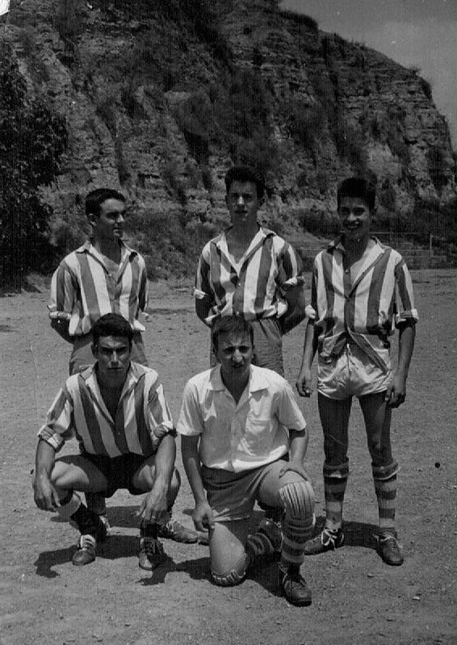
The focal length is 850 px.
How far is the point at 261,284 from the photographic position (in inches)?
179

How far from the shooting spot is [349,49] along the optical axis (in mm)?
36875

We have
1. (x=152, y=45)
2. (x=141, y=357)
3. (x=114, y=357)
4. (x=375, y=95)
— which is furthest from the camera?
(x=375, y=95)

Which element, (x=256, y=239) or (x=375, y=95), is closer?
(x=256, y=239)

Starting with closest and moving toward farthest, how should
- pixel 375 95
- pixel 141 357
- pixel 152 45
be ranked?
1. pixel 141 357
2. pixel 152 45
3. pixel 375 95

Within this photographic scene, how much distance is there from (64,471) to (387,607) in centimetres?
164

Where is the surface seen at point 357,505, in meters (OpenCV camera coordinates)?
(0.76, 1.08, 5.01)

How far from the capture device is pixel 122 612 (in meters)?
3.49

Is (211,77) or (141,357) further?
(211,77)

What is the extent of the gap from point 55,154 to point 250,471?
16.1 meters

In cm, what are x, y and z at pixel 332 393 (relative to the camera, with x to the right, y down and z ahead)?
(53, 36, 432)

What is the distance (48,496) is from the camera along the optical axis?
12.8 feet

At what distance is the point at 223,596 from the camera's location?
3.70m

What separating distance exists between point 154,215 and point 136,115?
423cm

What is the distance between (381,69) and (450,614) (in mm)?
36656

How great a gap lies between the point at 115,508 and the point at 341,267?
197 centimetres

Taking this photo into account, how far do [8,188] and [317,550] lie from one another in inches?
589

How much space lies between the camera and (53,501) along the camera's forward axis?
3.95 metres

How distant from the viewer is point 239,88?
100.0 ft

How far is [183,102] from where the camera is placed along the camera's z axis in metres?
27.4

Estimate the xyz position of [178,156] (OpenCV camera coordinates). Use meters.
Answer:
(-1.56, -5.13, 26.19)

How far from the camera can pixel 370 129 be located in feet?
117

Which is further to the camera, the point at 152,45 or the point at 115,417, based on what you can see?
the point at 152,45
